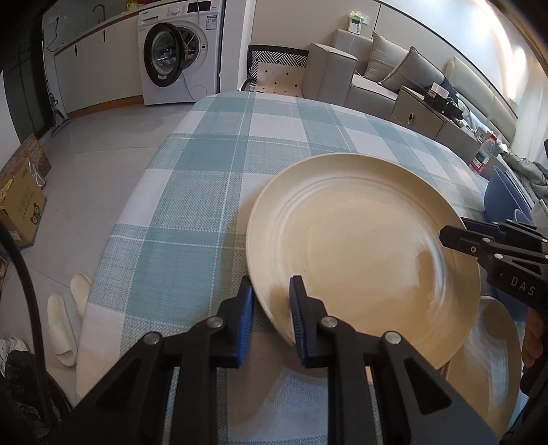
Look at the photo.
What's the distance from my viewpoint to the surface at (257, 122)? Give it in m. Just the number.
0.269
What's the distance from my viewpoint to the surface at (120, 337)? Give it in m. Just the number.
0.097
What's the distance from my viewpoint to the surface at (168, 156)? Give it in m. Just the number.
0.204
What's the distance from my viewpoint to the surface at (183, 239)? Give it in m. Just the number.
0.148
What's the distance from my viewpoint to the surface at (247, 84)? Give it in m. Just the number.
1.499
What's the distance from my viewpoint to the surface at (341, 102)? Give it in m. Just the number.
1.092
